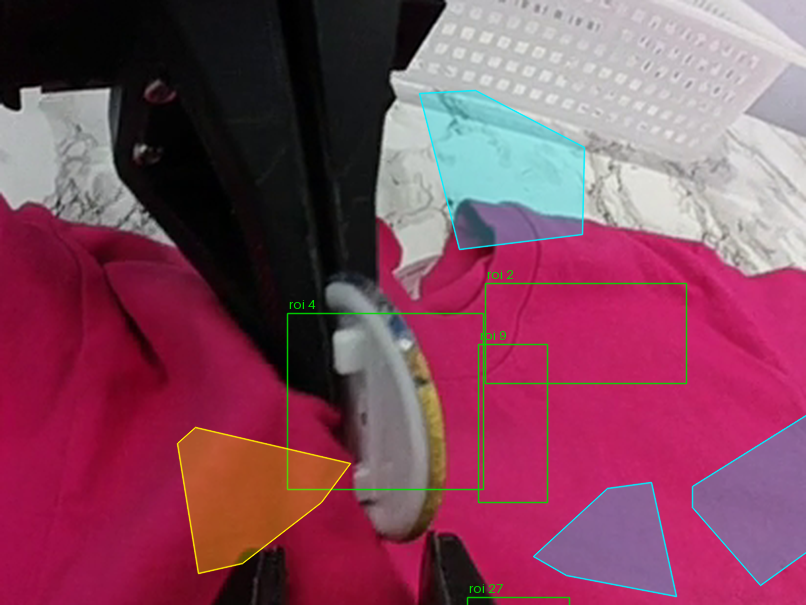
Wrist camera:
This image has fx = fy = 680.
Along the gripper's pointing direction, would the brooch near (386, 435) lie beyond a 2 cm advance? No
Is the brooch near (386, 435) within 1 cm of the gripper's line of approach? No
